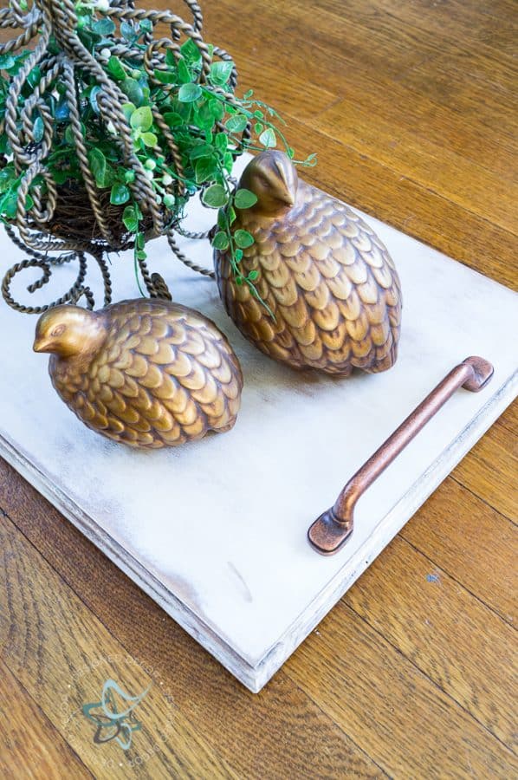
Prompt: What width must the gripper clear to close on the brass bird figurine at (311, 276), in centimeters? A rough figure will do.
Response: around 9 cm

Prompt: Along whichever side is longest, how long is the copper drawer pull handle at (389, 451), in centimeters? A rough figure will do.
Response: around 14 cm

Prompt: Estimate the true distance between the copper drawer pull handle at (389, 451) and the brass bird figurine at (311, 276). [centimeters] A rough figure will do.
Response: around 11 cm

